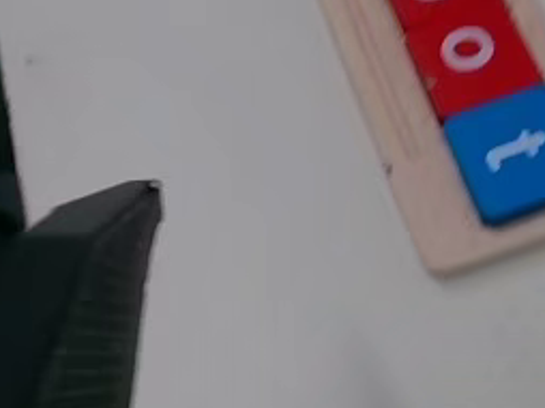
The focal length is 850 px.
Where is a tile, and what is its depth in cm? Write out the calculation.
Location: (518, 155)
Edges: (497, 101), (540, 206)
Size in pixels = √((540 - 497)² + (206 - 101)²) = 113 px
Real size ≈ 3.2 cm
Distance from the camera = focal length × real size / size in pixels = 850 × 3.2 / 113 = 24.1 cm
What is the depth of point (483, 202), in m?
0.227
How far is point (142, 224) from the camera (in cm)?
9.6
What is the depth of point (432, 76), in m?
0.245
